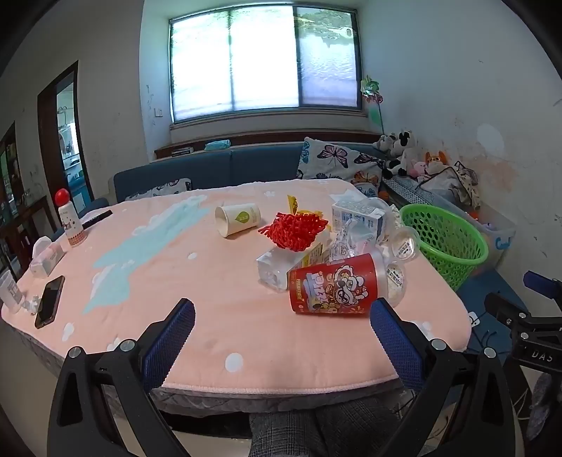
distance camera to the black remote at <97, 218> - 60 centimeters
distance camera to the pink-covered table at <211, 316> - 27 centimeters
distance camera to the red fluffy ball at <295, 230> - 29 centimeters
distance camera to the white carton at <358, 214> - 38 centimeters
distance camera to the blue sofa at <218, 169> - 142 centimeters
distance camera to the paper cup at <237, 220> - 43 centimeters
